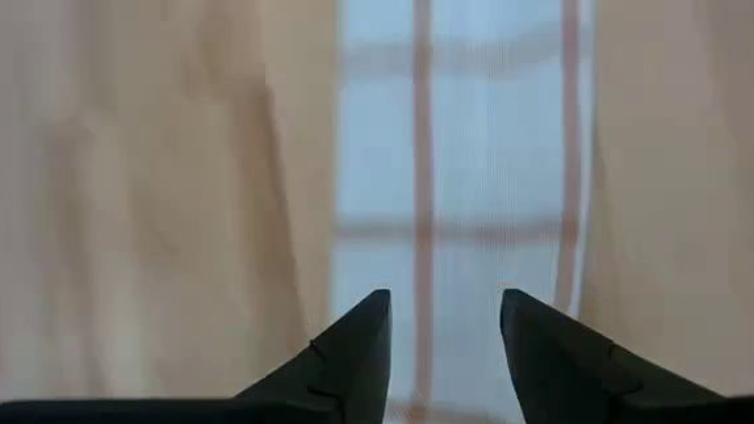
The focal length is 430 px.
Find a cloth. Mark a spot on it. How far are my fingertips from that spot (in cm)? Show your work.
Where the fingertips would meet: pixel (452, 310), depth ≈ 10.9 cm
Cloth: pixel (463, 118), depth ≈ 18.3 cm
Ahead = object depth - fingertip depth = 18.3 - 10.9 = 7.4 cm
Right of the fingertips ≈ 1.2 cm
Down from the fingertips ≈ -7.0 cm
Straight-line distance = sqrt(ahead^2 + right^2 + down^2) = sqrt(7.4^2 + 1.2^2 + (-7.0)^2) = 10.3 cm
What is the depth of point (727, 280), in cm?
15.6
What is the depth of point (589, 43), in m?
0.17
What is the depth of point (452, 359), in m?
0.18
